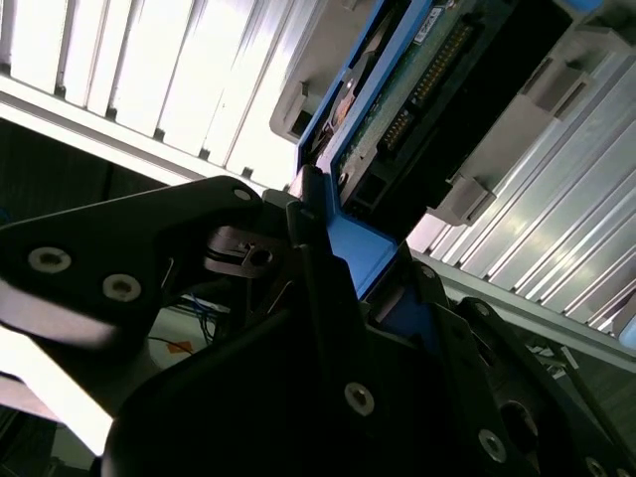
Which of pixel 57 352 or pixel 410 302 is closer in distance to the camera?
pixel 57 352

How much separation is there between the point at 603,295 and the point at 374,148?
458mm

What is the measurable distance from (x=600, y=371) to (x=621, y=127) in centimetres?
196.7

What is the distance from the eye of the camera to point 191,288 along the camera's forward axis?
10.3cm

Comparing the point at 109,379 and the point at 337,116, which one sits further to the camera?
the point at 337,116

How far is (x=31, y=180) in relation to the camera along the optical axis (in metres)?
1.229

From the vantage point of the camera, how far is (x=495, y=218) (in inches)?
15.13

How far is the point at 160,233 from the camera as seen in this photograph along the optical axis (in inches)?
3.33

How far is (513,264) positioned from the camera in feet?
1.366

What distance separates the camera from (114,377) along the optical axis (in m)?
0.065

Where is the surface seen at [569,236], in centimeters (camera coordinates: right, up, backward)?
(25.9, 0.1, -39.9)

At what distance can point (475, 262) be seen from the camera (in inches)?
16.28

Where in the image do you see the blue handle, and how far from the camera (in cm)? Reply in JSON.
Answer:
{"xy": [358, 253], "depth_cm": 12.9}

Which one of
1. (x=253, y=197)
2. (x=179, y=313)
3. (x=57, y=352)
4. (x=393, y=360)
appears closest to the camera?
(x=57, y=352)

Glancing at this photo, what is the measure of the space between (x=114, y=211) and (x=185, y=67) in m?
0.261

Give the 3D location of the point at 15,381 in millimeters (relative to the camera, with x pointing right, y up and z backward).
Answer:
(-58, -28, -74)

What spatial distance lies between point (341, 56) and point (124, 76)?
170mm

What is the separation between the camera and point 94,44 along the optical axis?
0.293 meters
